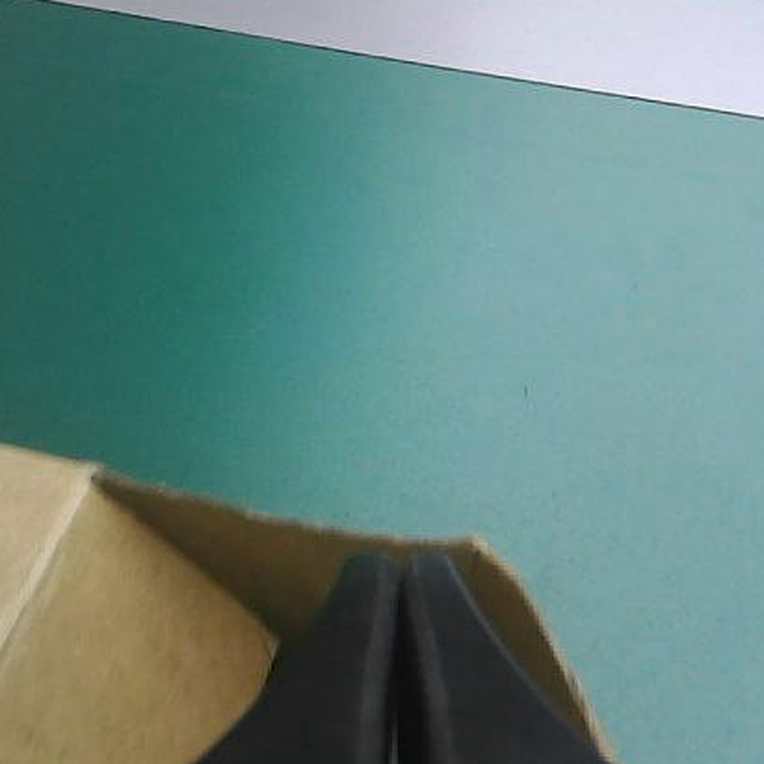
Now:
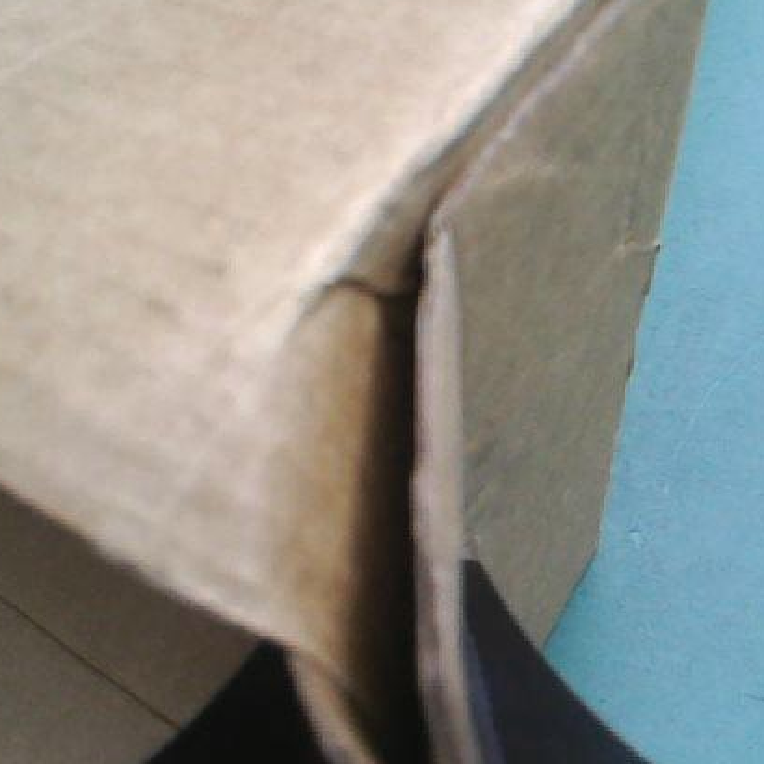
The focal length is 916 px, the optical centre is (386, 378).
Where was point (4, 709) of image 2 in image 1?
out of view
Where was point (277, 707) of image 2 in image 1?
on the gripper
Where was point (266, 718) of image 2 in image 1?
on the gripper
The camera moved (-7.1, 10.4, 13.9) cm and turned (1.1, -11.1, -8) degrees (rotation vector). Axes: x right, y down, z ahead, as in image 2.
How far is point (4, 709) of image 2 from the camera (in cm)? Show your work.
Same point in image 1: out of view, so can't triangulate
Estimated depth: about 25.2 cm
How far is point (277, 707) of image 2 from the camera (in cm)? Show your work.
Same point in image 1: it moves with the camera, so can't triangulate
Estimated depth: about 8.2 cm
